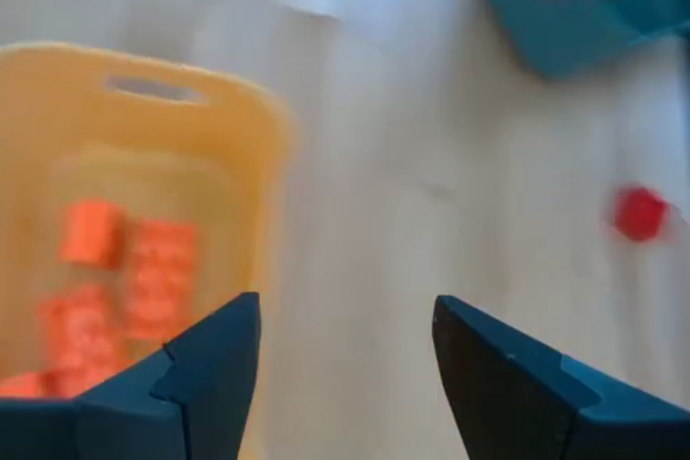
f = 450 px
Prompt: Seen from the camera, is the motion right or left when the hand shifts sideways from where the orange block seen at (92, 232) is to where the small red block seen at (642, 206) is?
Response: Right

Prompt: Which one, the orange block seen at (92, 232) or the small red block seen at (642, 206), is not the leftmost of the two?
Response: The small red block

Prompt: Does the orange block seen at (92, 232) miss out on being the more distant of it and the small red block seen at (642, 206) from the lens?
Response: Yes

